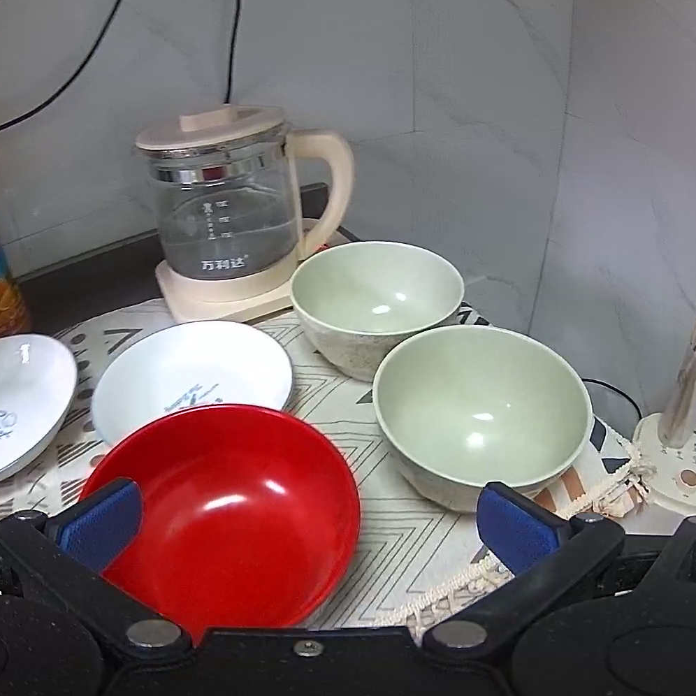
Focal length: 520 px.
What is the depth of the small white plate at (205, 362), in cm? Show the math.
Actual span ≈ 17.4 cm
Opposite edges: (93, 395), (286, 355)
Apparent span = √((286 - 93)² + (395 - 355)²) = 197 px
Distance = focal length · actual span / apparent span = 520 · 17.4 / 197 = 45.9 cm
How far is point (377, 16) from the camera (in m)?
0.604
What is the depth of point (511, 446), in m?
0.384
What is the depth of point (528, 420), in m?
0.375
